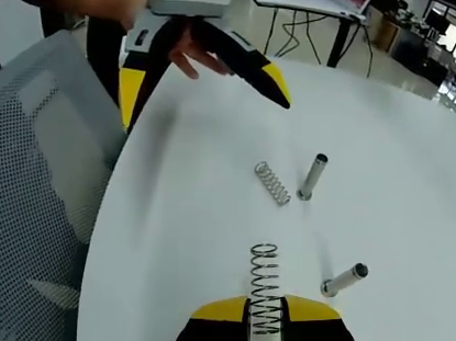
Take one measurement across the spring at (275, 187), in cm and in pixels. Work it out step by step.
Actual size: about 5.2 cm
Edges: (258, 164), (286, 203)
Size in the image = sqrt((286 - 258)^2 + (203 - 164)^2) = 48 px
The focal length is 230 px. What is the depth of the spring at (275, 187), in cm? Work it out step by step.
Distance from the camera = focal length * actual size / size in the image = 230 * 5.2 / 48 = 24.9 cm
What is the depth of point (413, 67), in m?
3.533
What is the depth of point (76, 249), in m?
0.183
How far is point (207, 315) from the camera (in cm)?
8.7
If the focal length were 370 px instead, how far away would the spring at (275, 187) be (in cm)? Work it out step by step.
Distance from the camera = focal length * actual size / size in the image = 370 * 5.2 / 48 = 40.1 cm
